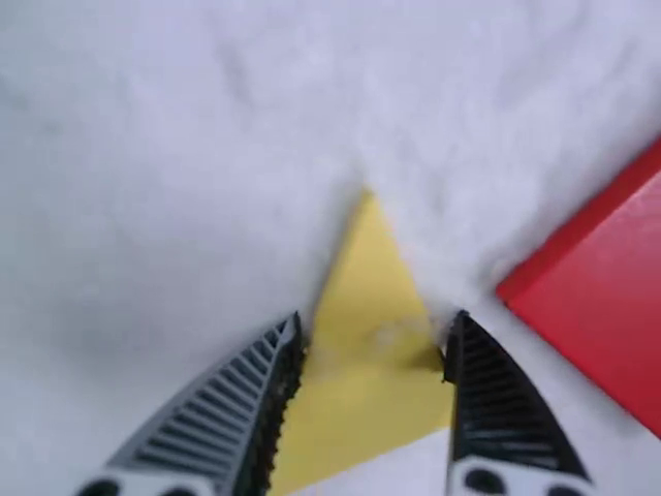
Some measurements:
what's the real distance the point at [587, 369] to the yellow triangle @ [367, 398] around 5.6 cm
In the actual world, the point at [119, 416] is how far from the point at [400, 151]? around 10.9 cm
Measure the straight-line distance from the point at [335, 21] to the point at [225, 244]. around 5.6 cm
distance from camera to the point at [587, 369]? around 11.6 cm
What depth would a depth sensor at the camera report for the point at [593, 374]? around 11.6 cm
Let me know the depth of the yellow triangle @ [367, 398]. around 12.6 cm
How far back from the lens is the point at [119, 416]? around 13.6 cm
